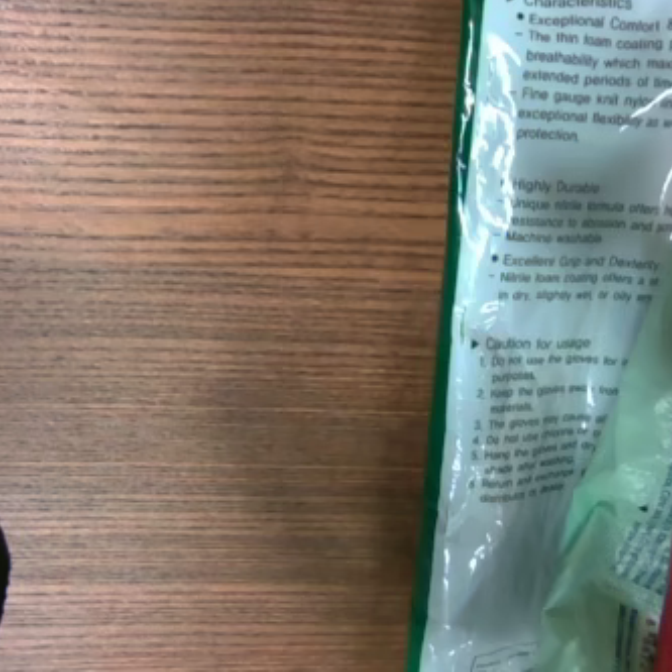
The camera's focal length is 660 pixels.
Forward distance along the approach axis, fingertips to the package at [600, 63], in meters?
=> 0.062 meters
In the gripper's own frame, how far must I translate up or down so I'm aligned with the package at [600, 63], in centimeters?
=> 6.0 centimeters up
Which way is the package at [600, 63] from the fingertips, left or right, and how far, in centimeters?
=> 4.8 centimeters to the right
